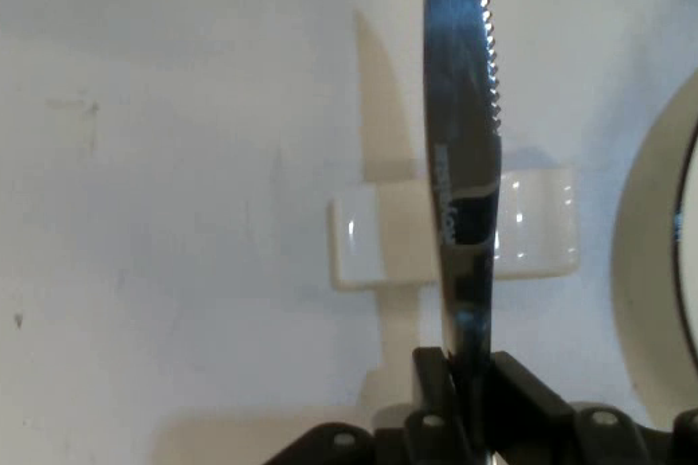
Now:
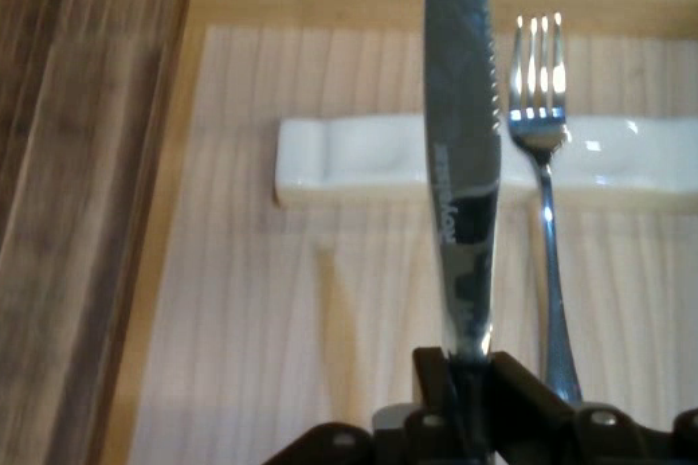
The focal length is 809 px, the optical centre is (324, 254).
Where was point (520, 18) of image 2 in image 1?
out of view
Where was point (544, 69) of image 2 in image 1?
out of view
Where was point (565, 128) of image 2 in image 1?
out of view
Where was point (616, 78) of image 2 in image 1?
out of view
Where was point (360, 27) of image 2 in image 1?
out of view
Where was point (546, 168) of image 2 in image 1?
out of view
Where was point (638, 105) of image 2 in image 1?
out of view
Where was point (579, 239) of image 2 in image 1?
out of view
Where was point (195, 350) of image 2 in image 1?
out of view
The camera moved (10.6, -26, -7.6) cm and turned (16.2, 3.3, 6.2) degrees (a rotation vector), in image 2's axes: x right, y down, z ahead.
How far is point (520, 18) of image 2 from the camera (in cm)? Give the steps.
In image 1: out of view, so can't triangulate
Depth by eye ≈ 41.1 cm
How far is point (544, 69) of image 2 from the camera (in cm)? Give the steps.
In image 1: out of view, so can't triangulate
Depth by eye ≈ 40.6 cm
